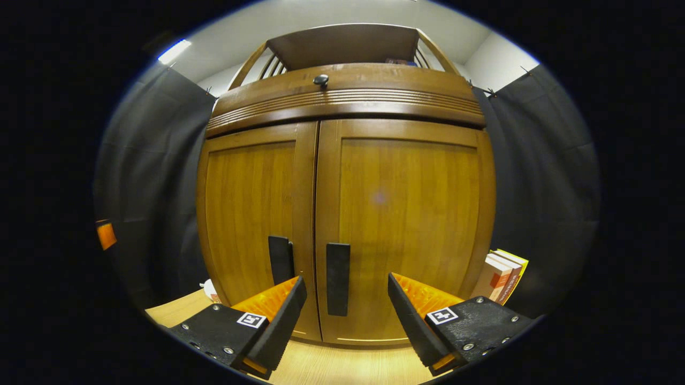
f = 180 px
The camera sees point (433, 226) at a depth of 22 centimeters.
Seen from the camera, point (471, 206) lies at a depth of 21 centimeters.
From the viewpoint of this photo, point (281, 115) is 25 centimeters away.
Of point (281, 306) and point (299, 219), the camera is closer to point (281, 306).
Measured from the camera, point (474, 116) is 20 centimeters away.
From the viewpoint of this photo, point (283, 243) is 23 centimeters away.
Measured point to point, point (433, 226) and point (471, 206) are 8 centimeters apart.
